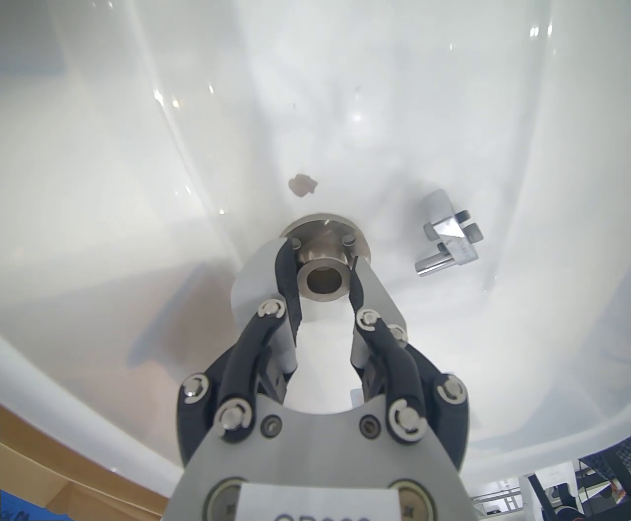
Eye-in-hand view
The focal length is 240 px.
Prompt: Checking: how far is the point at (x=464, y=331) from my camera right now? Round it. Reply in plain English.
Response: The depth of the point at (x=464, y=331) is 19 cm.

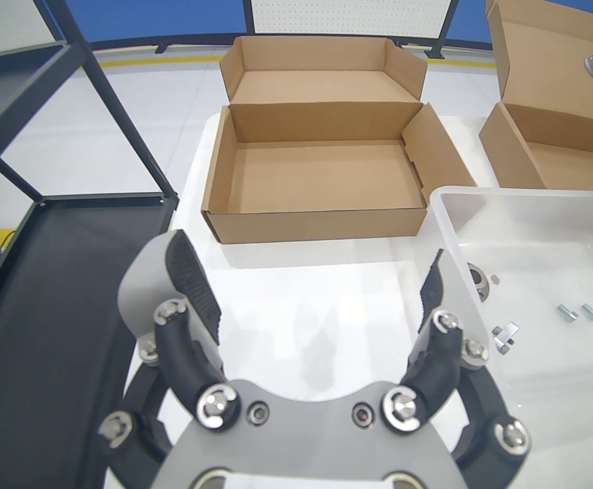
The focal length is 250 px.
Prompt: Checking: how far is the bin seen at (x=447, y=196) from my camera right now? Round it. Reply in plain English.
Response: The depth of the bin seen at (x=447, y=196) is 25 cm.

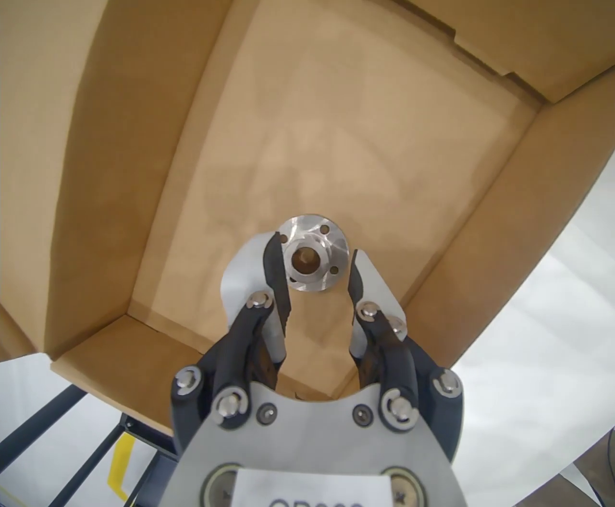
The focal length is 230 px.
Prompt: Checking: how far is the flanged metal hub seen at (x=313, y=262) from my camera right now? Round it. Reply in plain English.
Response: The depth of the flanged metal hub seen at (x=313, y=262) is 16 cm.

